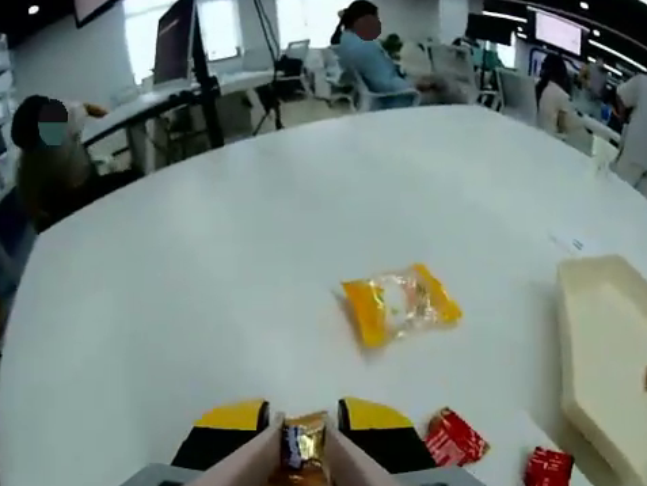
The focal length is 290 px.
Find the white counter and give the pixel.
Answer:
[205,270]

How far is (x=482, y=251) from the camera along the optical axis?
22.5 cm

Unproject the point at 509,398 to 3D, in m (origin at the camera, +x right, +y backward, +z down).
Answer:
(0.112, -0.125, 0.088)

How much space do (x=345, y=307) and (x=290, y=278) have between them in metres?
0.047

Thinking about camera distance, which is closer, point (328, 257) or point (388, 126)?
point (328, 257)

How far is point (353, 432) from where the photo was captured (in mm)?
75

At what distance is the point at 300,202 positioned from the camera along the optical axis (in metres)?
0.292

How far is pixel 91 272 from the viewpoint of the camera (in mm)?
225

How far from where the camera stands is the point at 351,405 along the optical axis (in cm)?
9.1

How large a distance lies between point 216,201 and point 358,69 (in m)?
1.501

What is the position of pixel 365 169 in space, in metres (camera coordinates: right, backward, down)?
(0.053, -0.351, -0.093)

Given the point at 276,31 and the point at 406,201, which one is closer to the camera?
the point at 406,201

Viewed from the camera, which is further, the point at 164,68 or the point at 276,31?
the point at 276,31

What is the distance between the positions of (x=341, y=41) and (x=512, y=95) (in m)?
1.245

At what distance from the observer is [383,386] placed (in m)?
0.142

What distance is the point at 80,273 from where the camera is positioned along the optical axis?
8.83 inches

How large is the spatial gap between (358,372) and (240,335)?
0.254ft

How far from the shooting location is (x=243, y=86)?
165.0 cm
